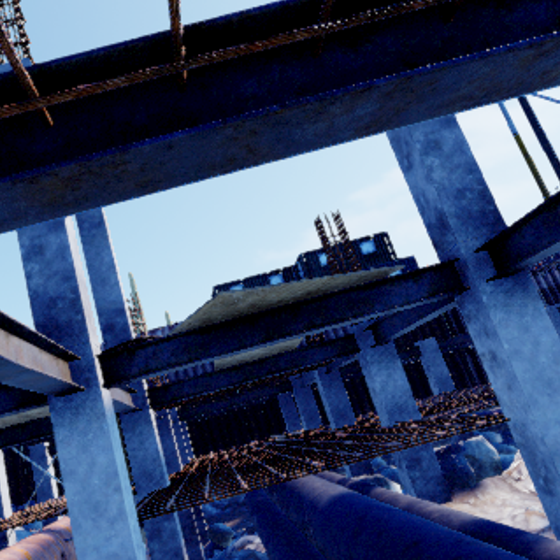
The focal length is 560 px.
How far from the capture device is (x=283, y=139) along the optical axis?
1.85 metres

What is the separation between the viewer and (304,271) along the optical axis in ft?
125

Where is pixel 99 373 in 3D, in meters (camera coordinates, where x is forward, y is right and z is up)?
(6.20, -2.10, -1.07)

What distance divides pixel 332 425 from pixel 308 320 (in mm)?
10343

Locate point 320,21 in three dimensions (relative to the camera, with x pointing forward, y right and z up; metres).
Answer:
(1.76, 0.11, 0.79)

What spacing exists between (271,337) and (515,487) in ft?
25.1

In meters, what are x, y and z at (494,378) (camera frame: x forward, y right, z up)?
(7.12, 2.38, -1.13)

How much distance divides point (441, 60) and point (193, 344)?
510 cm

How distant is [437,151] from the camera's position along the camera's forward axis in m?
7.30

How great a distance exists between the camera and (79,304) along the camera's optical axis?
6253mm

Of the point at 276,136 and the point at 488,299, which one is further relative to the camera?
the point at 488,299

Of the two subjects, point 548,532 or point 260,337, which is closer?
point 260,337

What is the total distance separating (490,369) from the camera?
7.14m

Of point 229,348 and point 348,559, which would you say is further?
point 229,348

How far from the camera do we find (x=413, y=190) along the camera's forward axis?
25.2ft

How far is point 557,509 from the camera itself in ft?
21.8

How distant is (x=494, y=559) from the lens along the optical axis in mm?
2647

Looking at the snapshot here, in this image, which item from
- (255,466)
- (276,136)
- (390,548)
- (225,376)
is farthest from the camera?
(225,376)

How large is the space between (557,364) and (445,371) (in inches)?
623

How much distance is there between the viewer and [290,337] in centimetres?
670

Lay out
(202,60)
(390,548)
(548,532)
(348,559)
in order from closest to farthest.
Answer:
1. (202,60)
2. (390,548)
3. (348,559)
4. (548,532)

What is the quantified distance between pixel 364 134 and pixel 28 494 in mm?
31335

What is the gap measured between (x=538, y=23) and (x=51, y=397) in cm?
561
